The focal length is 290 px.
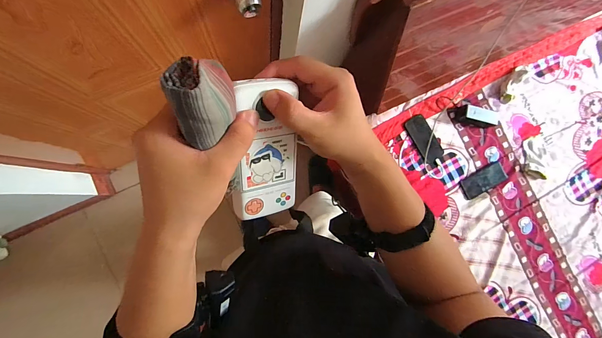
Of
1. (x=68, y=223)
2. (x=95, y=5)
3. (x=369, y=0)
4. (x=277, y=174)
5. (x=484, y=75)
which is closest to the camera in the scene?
(x=277, y=174)

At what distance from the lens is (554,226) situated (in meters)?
1.054

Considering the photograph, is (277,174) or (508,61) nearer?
(277,174)

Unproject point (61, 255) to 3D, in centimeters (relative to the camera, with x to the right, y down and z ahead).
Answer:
(-118.1, 42.8, 143.0)

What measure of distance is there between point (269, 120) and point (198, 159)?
75 mm

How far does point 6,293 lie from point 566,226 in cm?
232.1

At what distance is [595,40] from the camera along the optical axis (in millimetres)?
1094

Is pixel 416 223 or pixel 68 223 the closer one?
pixel 416 223

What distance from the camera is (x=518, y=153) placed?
41.12 inches

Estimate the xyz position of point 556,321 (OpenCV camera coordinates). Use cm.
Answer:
(90.3, 54.1, 102.9)

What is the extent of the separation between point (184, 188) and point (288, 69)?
5.40 inches

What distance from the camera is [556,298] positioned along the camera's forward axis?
1038 mm

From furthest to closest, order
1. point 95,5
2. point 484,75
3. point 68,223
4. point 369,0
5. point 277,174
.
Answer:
point 68,223 > point 484,75 > point 369,0 > point 95,5 > point 277,174

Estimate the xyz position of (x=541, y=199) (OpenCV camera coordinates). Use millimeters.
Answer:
(886, 113, 1069)

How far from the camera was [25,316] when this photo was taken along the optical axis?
1.379m

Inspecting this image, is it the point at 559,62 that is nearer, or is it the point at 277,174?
the point at 277,174

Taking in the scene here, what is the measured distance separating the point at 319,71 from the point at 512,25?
4.094 feet

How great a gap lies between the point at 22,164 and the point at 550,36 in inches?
75.63

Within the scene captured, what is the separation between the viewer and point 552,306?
1.034m

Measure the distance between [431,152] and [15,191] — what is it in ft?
4.490

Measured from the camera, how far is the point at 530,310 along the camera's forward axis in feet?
3.334

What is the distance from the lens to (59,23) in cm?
48.5

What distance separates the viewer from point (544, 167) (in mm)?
1040
